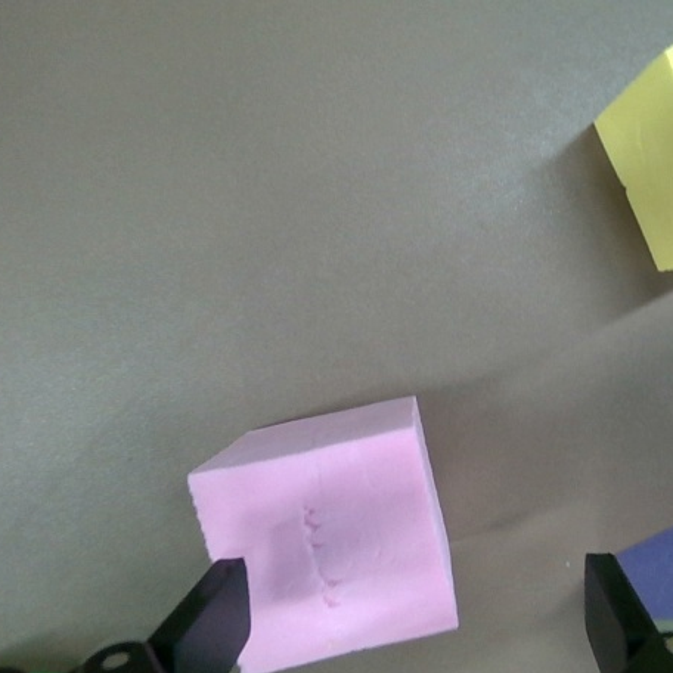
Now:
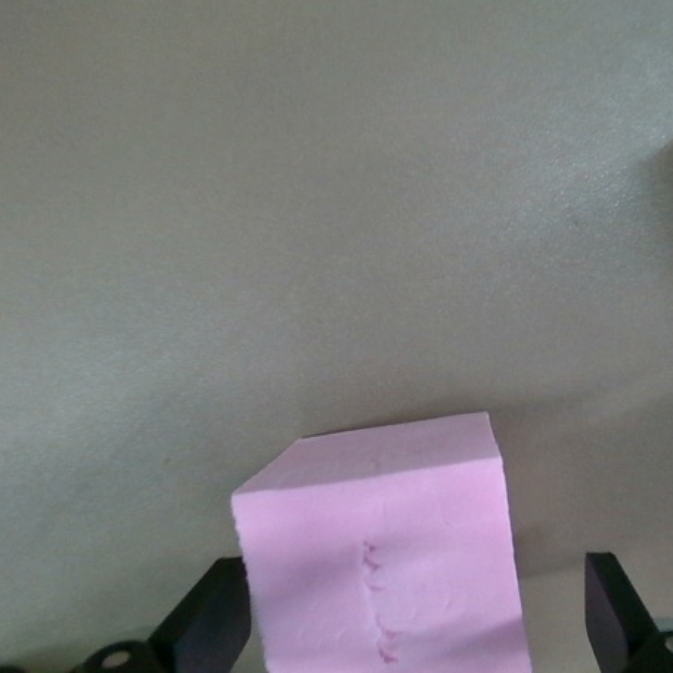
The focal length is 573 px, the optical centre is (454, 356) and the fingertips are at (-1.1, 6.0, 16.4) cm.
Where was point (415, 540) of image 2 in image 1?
[347, 502]
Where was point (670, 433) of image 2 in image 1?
[576, 403]
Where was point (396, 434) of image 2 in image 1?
[334, 419]
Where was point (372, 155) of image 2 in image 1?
[299, 176]
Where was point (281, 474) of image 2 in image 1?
[231, 456]
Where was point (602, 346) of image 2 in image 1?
[512, 331]
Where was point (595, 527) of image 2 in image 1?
[517, 490]
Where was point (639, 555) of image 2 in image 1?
[557, 512]
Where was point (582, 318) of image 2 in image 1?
[492, 308]
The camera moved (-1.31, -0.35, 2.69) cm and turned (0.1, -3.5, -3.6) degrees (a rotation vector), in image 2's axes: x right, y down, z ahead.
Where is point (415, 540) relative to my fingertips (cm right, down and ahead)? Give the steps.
In image 1: (347, 502)
Lens distortion: small
Without the rotation = (347, 502) rotated by (-0.1, 3.5, 3.6) degrees = (374, 496)
Disparity in y = 496 − 540 = -44 px
Pixels from centre = 496 − 356 = 140 px
Depth = (focal length × move down − pixels from centre × move ahead) ÷ disparity = (573 × (-0.35) − 140 × 2.69) ÷ (-44) = (-200.55 − 376.6) ÷ (-44) = -577.15 ÷ (-44) = 13.1 cm
Right of the camera = (x − centre x) × depth ÷ focal length = (415 − 454) × 13.1 ÷ 573 = -0.9 cm
Down from the camera = (y − centre y) × depth ÷ focal length = (540 − 356) × 13.1 ÷ 573 = 4.2 cm
Offset = (right, down, depth) − fingertips = (-0.9, 4.2, 13.1) − (-1.1, 6.0, 16.4) = (0.2, -1.8, -3.3) cm
Between the fingers? no
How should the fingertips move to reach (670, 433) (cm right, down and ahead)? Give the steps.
In image 1: (576, 403)
Lens distortion: small
Without the rotation = (576, 403) rotated by (-0.1, 3.5, 3.6) degrees = (610, 414)
Disparity in x = 610 − 670 = -60 px
Pixels from centre = 610 − 454 = 156 px
Depth = (focal length × move right − pixels from centre × move ahead) ÷ disparity = (573 × (-1.31) − 156 × 2.69) ÷ (-60) = (-750.63 − 419.64) ÷ (-60) = -1170.27 ÷ (-60) = 19.5 cm
Right of the camera = (x − centre x) × depth ÷ focal length = (670 − 454) × 19.5 ÷ 573 = 7.4 cm
Down from the camera = (y − centre y) × depth ÷ focal length = (433 − 356) × 19.5 ÷ 573 = 2.6 cm
Offset = (right, down, depth) − fingertips = (7.4, 2.6, 19.5) − (-1.1, 6.0, 16.4) = (8.5, -3.4, 3.1) cm
Between the fingers? no
